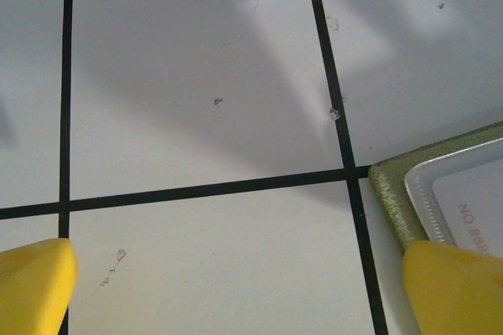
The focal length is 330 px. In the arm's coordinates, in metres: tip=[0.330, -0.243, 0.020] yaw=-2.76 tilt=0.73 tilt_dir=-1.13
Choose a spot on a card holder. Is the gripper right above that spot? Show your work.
Card holder: at (391, 198)
Spot straight below the gripper: (240, 252)
Error right in the picture ~ 0.048 m
Error up in the picture ~ 0.016 m
Picture right, in the arm's axes = (cos(yaw), sin(yaw)) = (cos(-2.76), sin(-2.76)) = (-0.928, -0.372)
Picture up, in the arm's axes = (-sin(yaw), cos(yaw)) = (0.372, -0.928)
Move = error right * picture right + error up * picture up = 0.048 * (-0.928, -0.372) + 0.016 * (0.372, -0.928) = (-0.039, -0.033) m
New position = tip + move = (0.330, -0.243) + (-0.039, -0.033) = (0.291, -0.276) m
Length of the move = sqrt((-0.039)**2 + (-0.033)**2) = 0.051 m
Lined up (within 0.02 m)? 0.051 >= 0.02, so no
